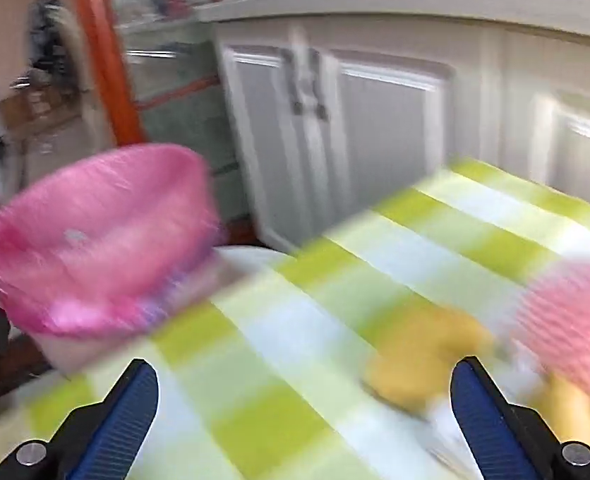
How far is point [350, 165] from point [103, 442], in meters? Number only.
0.712

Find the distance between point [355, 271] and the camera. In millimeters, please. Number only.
337

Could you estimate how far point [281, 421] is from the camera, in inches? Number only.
9.3

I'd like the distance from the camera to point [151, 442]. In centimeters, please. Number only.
23.4

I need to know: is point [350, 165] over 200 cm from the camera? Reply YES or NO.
NO

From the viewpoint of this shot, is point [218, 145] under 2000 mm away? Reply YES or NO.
YES

